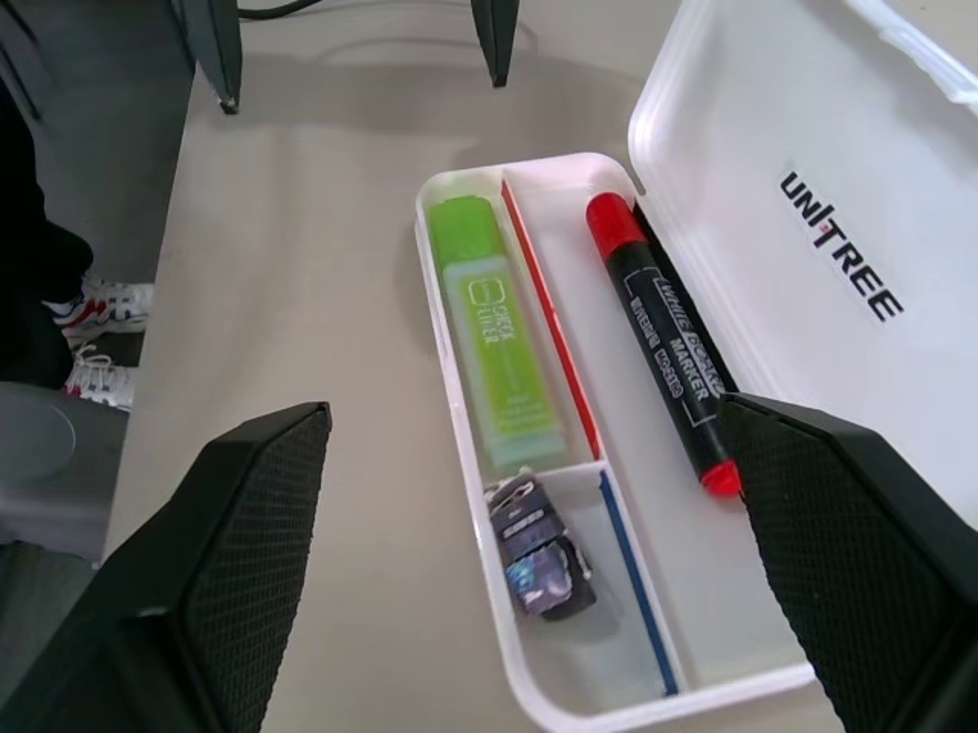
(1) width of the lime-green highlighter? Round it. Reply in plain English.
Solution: About 0.02 meters.
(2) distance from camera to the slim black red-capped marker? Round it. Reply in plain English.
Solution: Maybe 0.18 meters.
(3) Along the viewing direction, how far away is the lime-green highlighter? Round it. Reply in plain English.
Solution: 0.17 meters or so.
